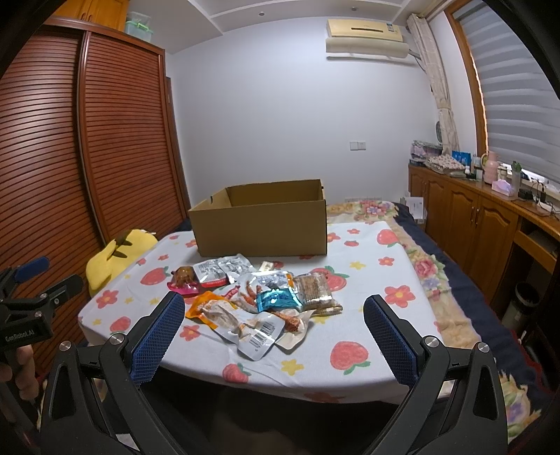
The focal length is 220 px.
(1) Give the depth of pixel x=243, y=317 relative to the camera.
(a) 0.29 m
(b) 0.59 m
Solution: (a) 0.29 m
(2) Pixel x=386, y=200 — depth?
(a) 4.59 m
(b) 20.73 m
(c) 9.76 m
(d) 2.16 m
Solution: (d) 2.16 m
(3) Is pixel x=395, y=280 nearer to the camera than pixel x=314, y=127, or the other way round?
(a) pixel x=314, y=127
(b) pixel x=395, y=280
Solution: (b) pixel x=395, y=280
